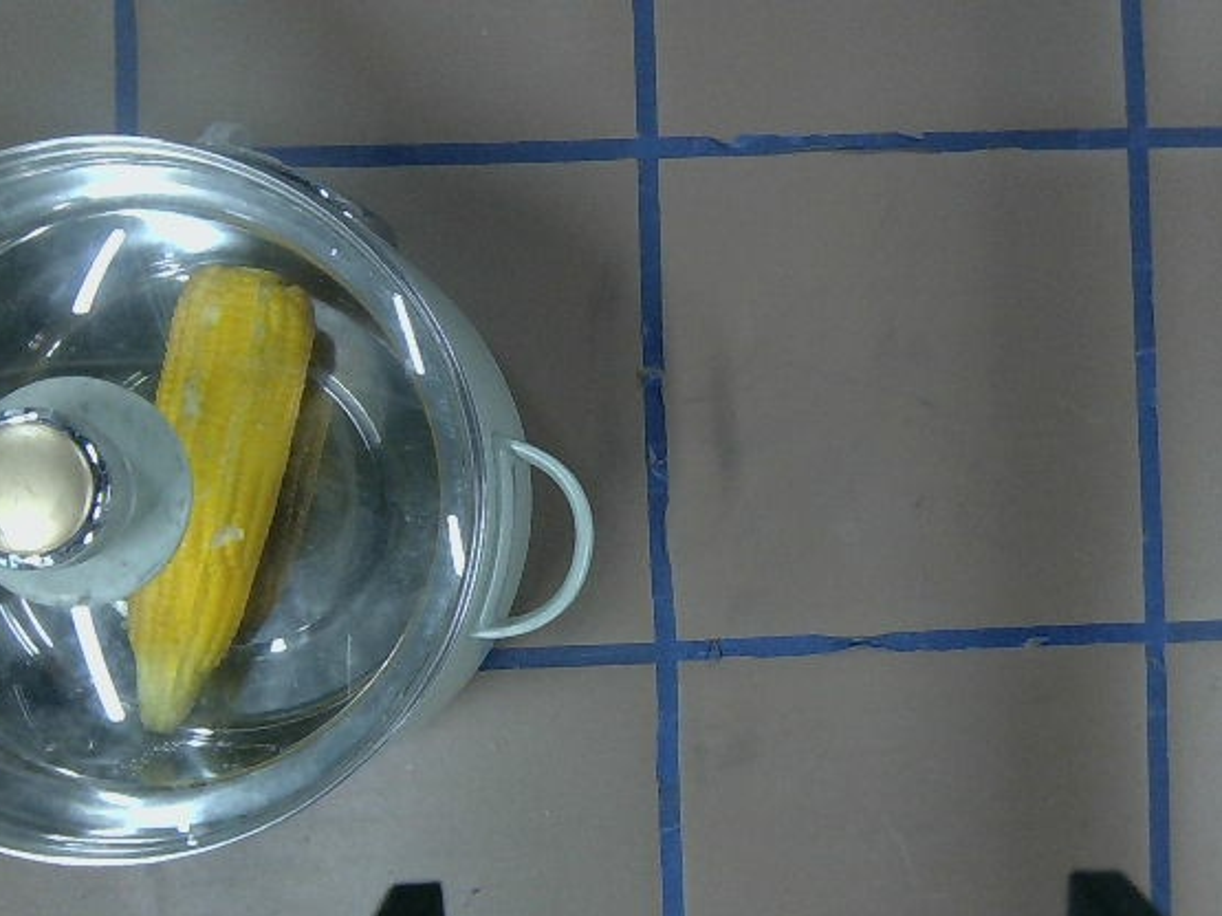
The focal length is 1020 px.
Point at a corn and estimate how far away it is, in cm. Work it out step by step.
Location: (219, 507)
Edge pixels: (164, 731), (257, 269)
Size in pixels = √((257 − 164)² + (731 − 269)²) = 471 px
Real size ≈ 18.4 cm
Distance = focal length × real size ÷ size in pixels = 1020 × 18.4 ÷ 471 = 39.8 cm
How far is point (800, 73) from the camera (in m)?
0.482
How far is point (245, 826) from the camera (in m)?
0.346
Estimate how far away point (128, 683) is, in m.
0.398
